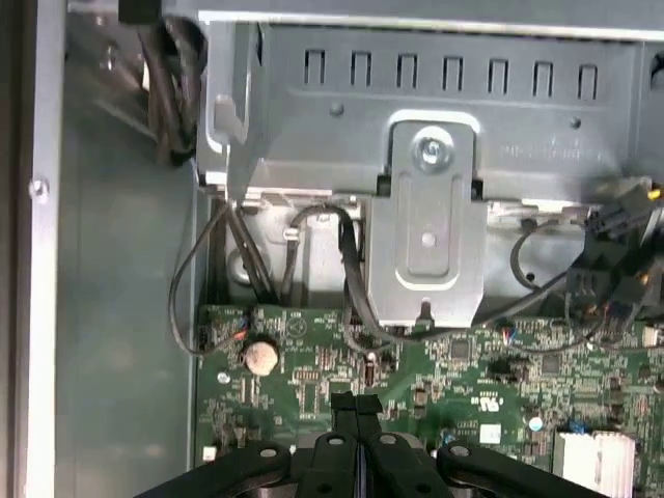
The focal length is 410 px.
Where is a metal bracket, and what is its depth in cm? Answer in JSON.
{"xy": [427, 230], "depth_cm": 17.2}
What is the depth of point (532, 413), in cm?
26.0
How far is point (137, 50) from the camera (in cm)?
15.0
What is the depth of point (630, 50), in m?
0.171
